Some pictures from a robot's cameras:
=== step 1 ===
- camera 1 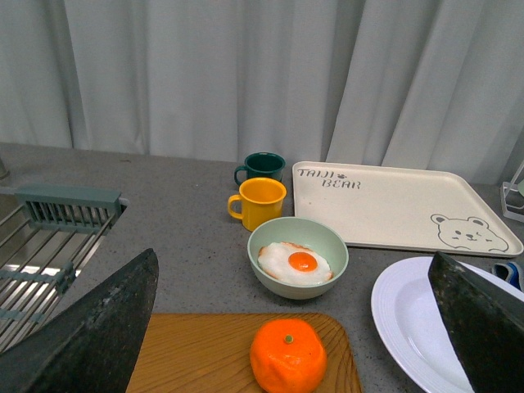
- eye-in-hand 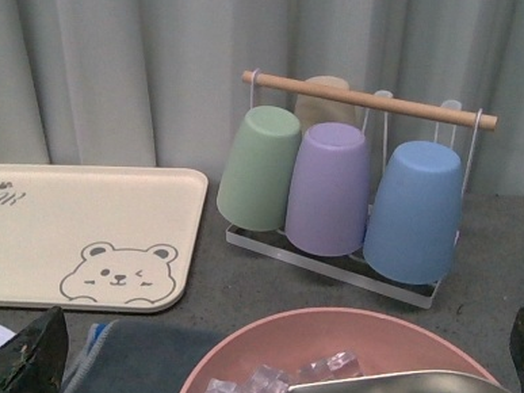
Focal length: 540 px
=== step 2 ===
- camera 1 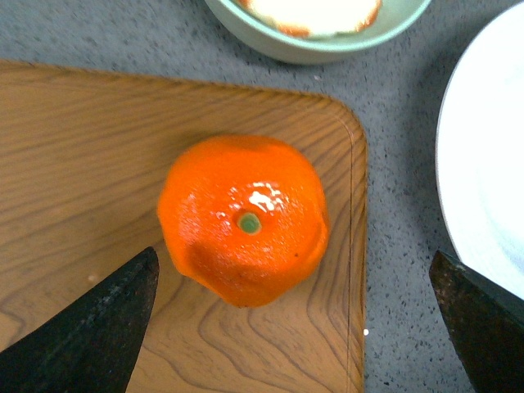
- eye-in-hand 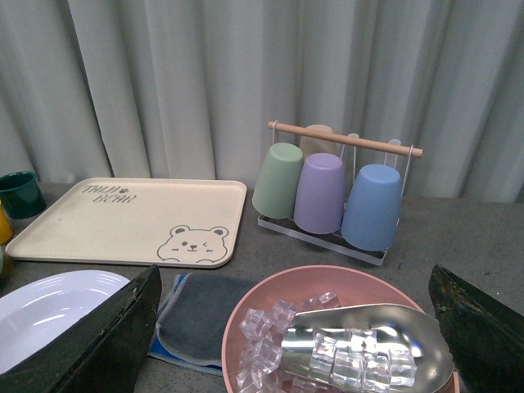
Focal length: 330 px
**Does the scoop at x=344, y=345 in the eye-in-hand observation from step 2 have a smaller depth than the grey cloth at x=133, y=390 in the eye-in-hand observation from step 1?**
Yes.

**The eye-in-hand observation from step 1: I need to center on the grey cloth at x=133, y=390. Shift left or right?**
Left.

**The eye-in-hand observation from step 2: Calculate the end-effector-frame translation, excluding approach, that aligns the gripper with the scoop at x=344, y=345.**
Right by 2.6 inches, down by 7.7 inches.

